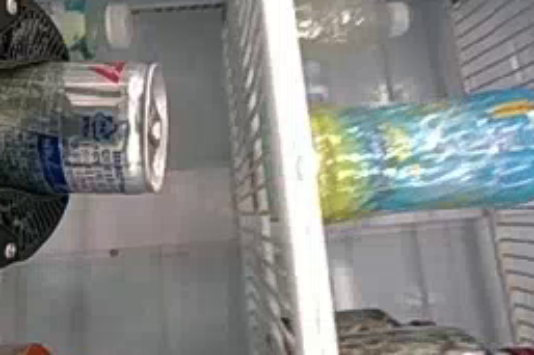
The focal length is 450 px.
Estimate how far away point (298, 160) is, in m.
0.18
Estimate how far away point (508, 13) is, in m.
0.47
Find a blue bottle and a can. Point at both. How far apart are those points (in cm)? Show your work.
Blue bottle: pixel (501, 148), depth ~ 23.1 cm
Can: pixel (52, 127), depth ~ 15.6 cm
Gap in the image plane ~ 20.5 cm
Depth gap = 23.1 - 15.6 = 7.5 cm
Total distance = sqrt(gap in the image plane**2 + depth gap**2) = sqrt(20.5**2 + 7.5**2) = 21.8 cm
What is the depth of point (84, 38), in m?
0.39
